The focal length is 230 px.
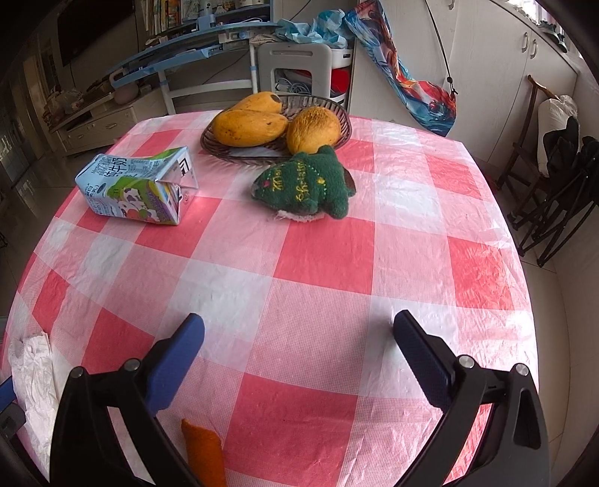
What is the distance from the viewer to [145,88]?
90.9 cm

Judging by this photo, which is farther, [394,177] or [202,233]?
[394,177]

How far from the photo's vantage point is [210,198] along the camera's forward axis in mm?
166

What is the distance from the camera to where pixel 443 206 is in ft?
0.53

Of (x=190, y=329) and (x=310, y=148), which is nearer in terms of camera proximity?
(x=190, y=329)

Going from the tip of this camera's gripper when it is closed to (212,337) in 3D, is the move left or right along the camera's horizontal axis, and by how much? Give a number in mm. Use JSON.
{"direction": "left", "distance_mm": 47}

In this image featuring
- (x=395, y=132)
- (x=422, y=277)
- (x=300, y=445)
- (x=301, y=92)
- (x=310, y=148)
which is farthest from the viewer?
(x=301, y=92)

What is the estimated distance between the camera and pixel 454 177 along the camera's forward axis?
0.602 feet

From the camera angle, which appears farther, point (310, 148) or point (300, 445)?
point (310, 148)

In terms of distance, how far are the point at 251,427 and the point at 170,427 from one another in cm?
4.5

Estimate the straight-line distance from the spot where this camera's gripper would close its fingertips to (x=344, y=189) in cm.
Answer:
8.2

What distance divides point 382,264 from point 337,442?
0.10m

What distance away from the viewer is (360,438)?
0.258 ft

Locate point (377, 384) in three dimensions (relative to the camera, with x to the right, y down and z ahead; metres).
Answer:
(0.038, 0.065, 0.094)

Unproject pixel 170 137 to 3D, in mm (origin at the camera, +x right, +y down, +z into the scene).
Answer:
(-159, -141, 228)

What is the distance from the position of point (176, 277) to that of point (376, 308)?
0.12 m

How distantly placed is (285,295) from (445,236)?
0.395 ft

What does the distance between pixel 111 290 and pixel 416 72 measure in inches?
43.41

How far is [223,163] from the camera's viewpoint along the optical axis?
19.1cm

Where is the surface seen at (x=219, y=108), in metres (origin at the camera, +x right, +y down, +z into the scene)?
(-0.507, -0.907, 1.194)

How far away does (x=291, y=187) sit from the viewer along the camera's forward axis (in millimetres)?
140

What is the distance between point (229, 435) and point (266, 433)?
0.02m

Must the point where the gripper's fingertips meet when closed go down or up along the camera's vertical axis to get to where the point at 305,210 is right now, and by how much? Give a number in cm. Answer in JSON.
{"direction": "up", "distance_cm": 6.2}

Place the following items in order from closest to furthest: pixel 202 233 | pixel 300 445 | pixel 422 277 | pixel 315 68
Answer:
1. pixel 300 445
2. pixel 422 277
3. pixel 202 233
4. pixel 315 68

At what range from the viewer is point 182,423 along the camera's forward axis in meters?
0.08

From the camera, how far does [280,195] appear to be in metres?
0.14

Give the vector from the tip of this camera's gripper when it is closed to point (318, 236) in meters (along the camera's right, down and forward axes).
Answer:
(0.011, -0.046, 0.016)
